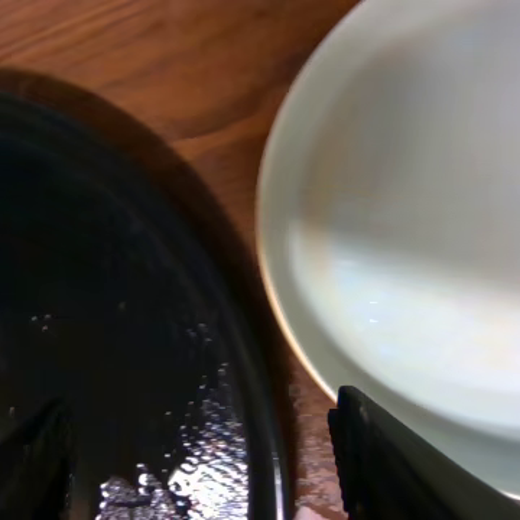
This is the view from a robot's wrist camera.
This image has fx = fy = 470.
TCP to the plate near 458,243 along tool axis = 9.1 cm
the plate near 458,243 left/right from fingers = right 10.0 cm
the plate near 458,243 vertical offset from gripper line, end-effector frame = up 0.3 cm
